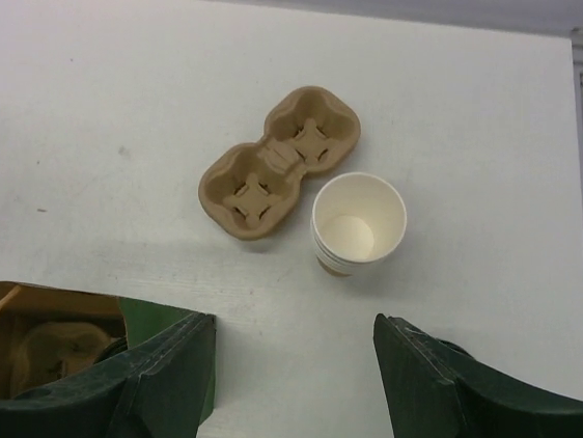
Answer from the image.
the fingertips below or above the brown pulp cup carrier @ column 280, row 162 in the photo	Below
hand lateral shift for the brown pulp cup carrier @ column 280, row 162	Left: 15 mm
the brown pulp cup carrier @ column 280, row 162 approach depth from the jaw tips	305 mm
